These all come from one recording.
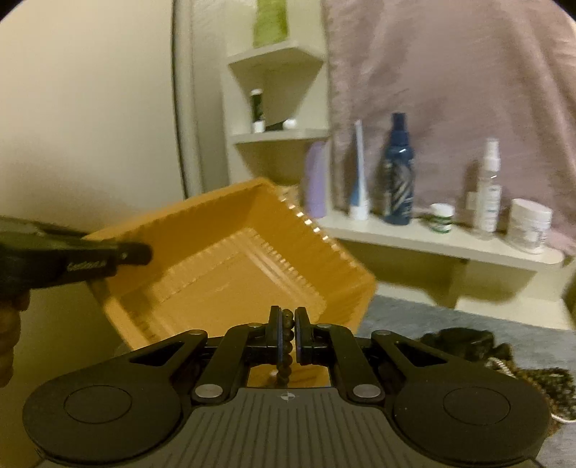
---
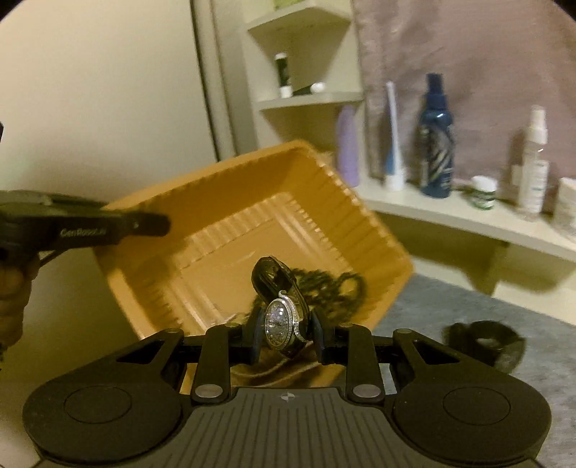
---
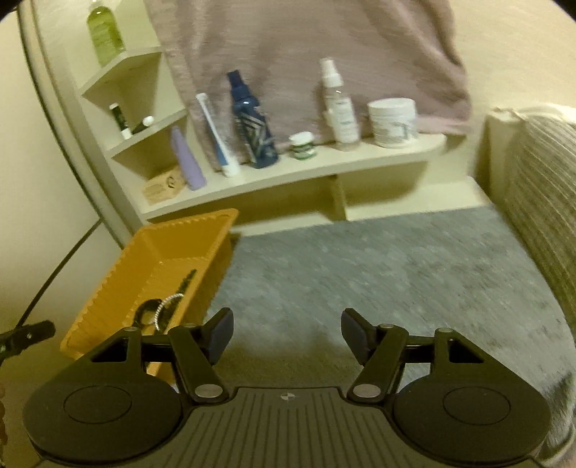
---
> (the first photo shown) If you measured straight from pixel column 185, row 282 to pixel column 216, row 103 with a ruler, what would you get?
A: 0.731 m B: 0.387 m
B: 0.387 m
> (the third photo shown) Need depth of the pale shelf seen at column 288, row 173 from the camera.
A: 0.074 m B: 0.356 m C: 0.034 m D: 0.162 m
B: 0.356 m
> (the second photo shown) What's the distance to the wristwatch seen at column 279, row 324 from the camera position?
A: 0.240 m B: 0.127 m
B: 0.127 m
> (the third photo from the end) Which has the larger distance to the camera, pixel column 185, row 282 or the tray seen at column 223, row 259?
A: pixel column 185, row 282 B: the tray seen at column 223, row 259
B: the tray seen at column 223, row 259
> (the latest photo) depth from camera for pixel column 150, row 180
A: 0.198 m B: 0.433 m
B: 0.433 m
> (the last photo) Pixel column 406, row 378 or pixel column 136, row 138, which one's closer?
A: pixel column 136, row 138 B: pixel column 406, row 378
B: pixel column 406, row 378
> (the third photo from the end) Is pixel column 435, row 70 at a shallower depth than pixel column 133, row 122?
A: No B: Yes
B: Yes
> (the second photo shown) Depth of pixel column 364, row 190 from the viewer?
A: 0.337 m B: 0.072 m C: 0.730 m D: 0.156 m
A: 0.337 m
